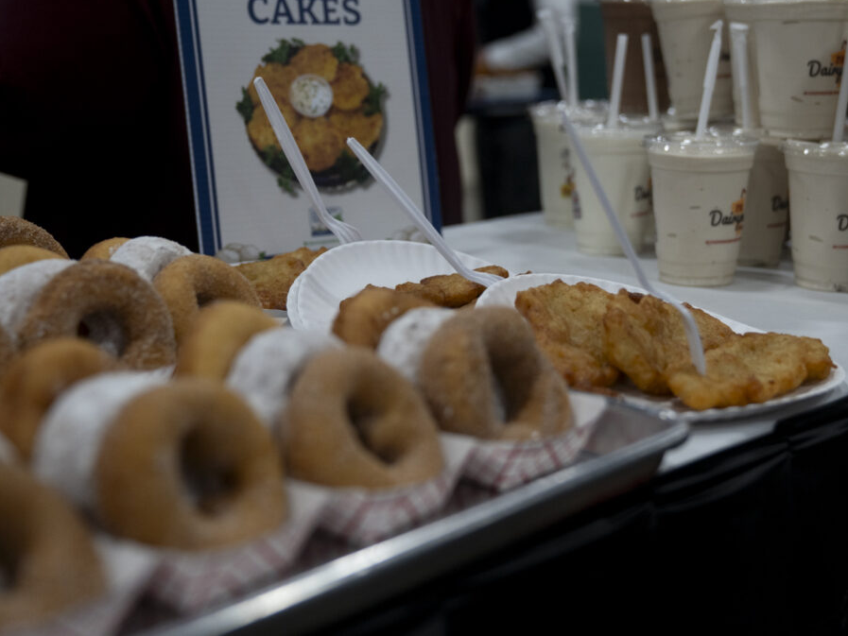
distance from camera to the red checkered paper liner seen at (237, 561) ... 566 mm
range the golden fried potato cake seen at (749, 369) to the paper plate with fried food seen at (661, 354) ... 52 mm
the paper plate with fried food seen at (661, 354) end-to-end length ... 212 mm
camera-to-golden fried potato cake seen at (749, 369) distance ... 807 mm
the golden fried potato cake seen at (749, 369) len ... 91 mm
